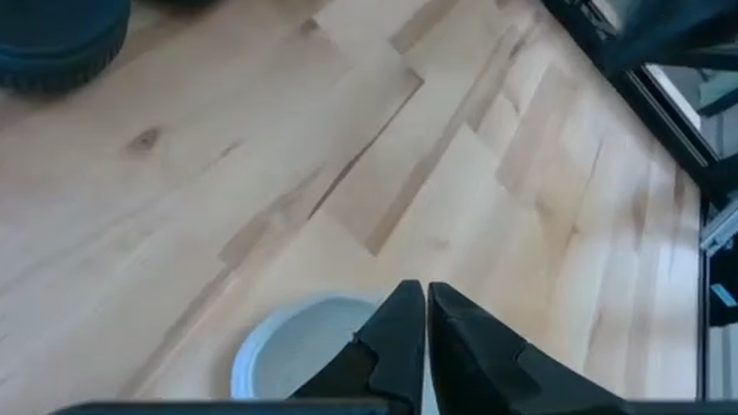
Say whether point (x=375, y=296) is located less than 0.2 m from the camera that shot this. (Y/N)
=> N.
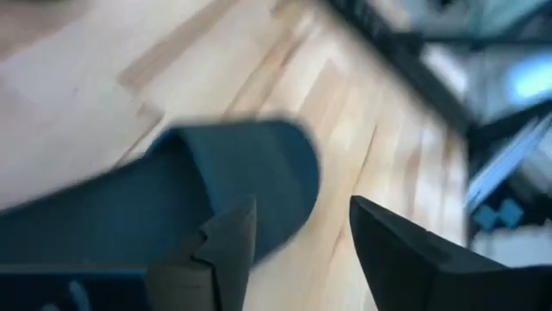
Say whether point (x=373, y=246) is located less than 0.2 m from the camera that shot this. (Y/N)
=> Y.
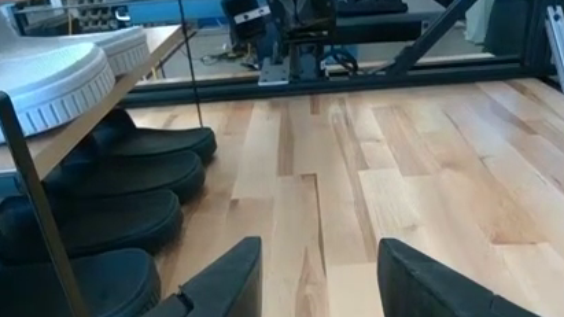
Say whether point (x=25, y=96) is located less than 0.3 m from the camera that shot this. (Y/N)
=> Y.
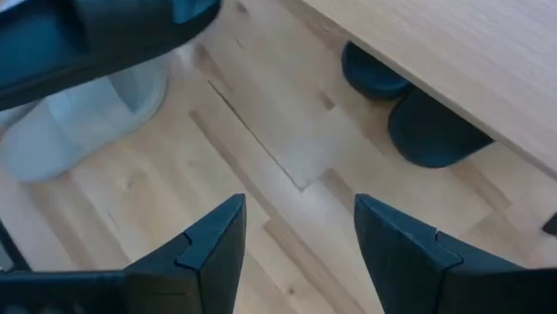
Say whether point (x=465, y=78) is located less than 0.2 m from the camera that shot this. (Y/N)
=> Y.
